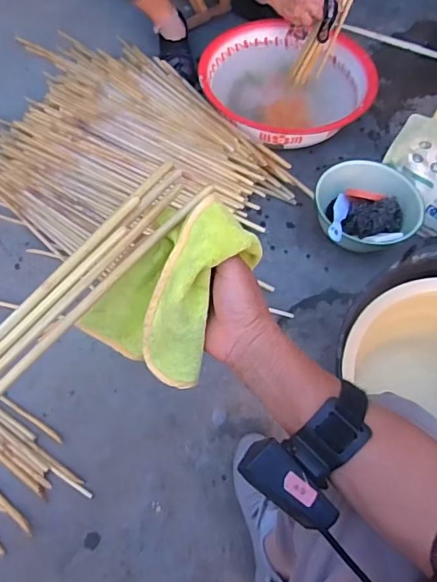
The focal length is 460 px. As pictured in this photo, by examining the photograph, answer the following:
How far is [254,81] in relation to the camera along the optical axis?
108.7 centimetres

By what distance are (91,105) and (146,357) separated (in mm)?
807

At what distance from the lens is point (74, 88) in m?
1.049

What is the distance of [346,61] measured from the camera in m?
1.078

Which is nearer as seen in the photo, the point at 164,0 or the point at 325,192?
the point at 325,192

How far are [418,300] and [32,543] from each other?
70.8 cm

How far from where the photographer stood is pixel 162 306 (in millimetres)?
365

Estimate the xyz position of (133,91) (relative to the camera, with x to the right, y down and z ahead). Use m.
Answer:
(-0.202, -0.471, 1.066)

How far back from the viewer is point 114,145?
941 millimetres

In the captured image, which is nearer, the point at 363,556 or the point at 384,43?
the point at 363,556

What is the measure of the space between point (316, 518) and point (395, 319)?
52.8 centimetres

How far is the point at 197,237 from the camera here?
1.150 feet

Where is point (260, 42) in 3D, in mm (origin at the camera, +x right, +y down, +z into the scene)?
(97, -599, 1114)

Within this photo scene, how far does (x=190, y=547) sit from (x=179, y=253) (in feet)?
1.711

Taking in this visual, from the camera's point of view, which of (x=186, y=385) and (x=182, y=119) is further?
(x=182, y=119)

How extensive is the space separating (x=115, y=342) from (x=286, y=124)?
31.18 inches

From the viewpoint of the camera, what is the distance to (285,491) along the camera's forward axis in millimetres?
329

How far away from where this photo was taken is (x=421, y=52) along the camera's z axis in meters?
1.211

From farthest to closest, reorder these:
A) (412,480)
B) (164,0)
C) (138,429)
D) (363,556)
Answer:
(164,0) > (138,429) > (363,556) > (412,480)

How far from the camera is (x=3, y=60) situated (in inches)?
45.84

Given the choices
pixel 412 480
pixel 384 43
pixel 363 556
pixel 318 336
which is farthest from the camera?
pixel 384 43

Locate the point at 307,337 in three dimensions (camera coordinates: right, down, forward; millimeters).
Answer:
(154, 81, 843)

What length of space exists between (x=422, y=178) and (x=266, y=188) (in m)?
0.294
